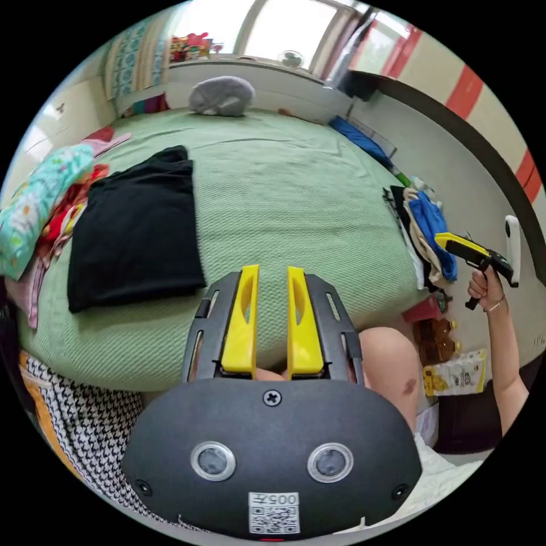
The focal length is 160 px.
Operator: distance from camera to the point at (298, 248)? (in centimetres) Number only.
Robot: 35.0
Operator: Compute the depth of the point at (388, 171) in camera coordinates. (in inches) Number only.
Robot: 36.0
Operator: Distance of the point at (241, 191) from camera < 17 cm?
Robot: No
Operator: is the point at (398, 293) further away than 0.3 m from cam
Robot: Yes
